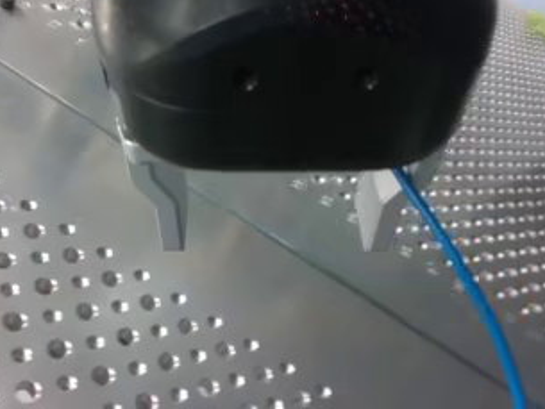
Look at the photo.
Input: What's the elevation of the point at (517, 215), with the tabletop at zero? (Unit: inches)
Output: 0.0 inches
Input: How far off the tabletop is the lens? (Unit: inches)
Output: 8.2 inches
